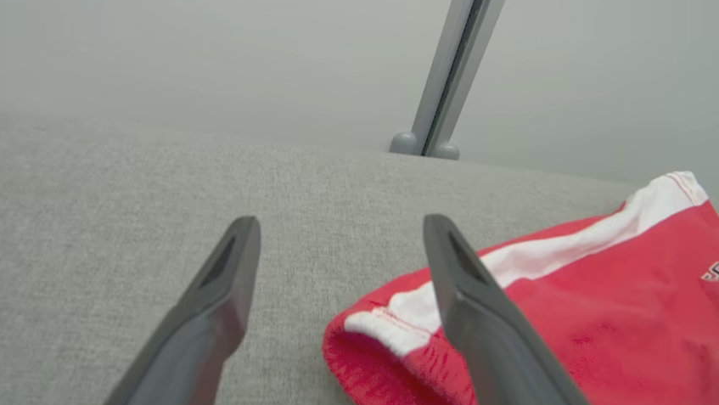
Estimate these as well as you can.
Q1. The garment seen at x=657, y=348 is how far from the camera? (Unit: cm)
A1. roughly 17.7 cm

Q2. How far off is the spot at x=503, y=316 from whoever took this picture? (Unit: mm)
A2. roughly 75 mm

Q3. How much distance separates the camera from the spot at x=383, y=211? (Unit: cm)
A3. roughly 25.6 cm

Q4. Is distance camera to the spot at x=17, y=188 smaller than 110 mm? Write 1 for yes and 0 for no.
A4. 0

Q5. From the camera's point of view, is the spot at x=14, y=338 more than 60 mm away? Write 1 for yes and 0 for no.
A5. 1

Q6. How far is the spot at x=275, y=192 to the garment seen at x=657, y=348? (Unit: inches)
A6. roughly 8.1 in

